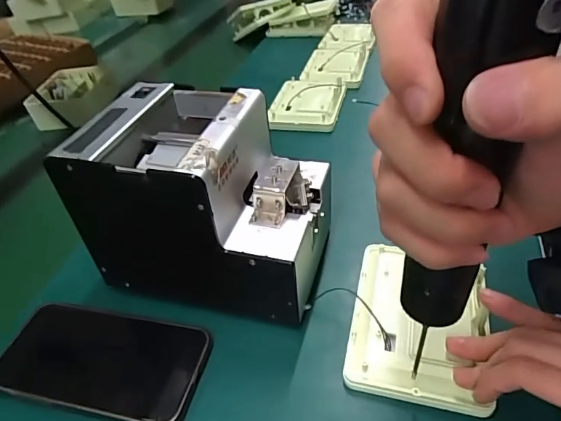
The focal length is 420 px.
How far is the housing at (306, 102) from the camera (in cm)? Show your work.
Edge pixels: (270, 106), (341, 106)
Real size ≈ 10.5 cm
Size in pixels = 341 − 270 = 71 px
Distance from the camera = focal length × real size / size in pixels = 420 × 10.5 / 71 = 62.1 cm
